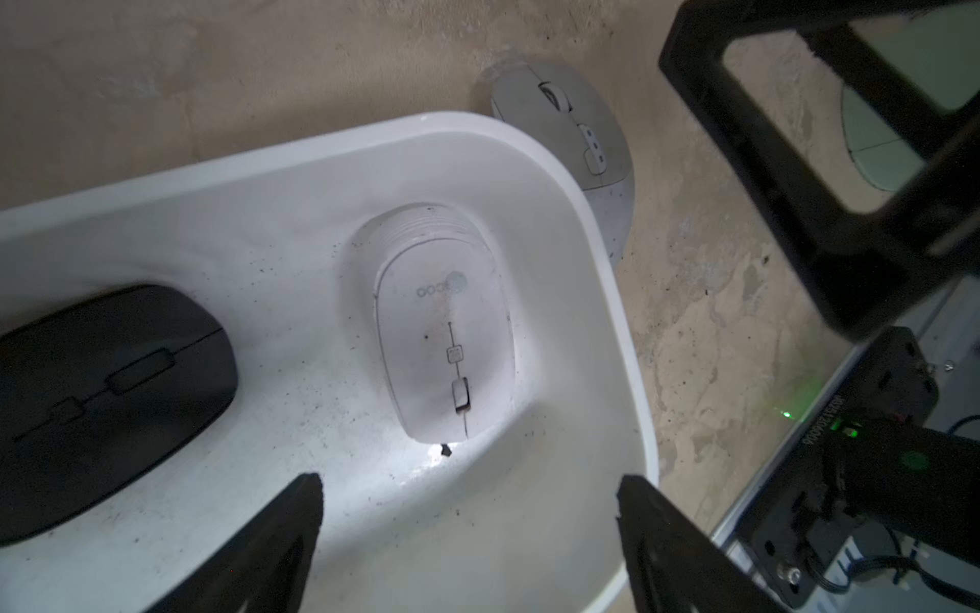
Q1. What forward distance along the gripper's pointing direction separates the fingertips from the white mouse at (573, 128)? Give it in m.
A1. ~0.098 m.

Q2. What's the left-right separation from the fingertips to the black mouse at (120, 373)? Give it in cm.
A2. Left by 11.3 cm.

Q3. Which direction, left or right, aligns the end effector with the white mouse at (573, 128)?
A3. Right.

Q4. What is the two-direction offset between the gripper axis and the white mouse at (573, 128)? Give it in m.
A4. Right by 0.041 m, up by 0.082 m.

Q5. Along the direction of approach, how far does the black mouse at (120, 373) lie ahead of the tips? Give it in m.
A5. ~0.024 m.

